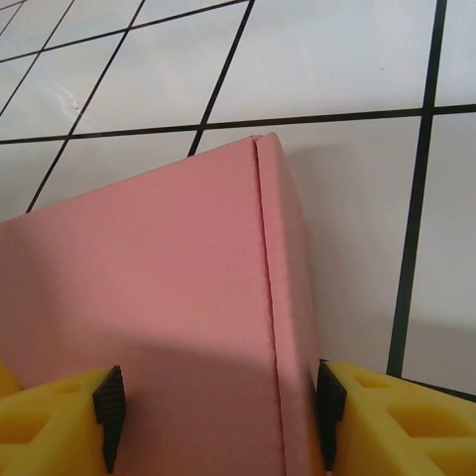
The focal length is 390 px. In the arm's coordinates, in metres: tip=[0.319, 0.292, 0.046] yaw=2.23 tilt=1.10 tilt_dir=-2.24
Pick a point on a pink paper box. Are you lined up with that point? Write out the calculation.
Pink paper box: pixel (168, 273)
Where the gripper would land if it went straight down: (217, 386)
Error right in the image: about -0.012 m
Error up in the image: about 0.031 m
Image right, in the arm's axes = (cos(yaw), sin(yaw)) = (cos(2.23), sin(2.23)) = (-0.612, 0.790)
Image up, in the arm's axes = (-sin(yaw), cos(yaw)) = (-0.790, -0.612)
Move = error right * image right + error up * image up = -0.012 * (-0.612, 0.790) + 0.031 * (-0.790, -0.612) = (-0.017, -0.028) m
Target = tip + move = (0.319, 0.292) + (-0.017, -0.028) = (0.302, 0.264) m
Distance to move = sqrt((-0.017)^2 + (-0.028)^2) = 0.033 m
Lined up (within 0.02 m)? 0.033 >= 0.02, so no
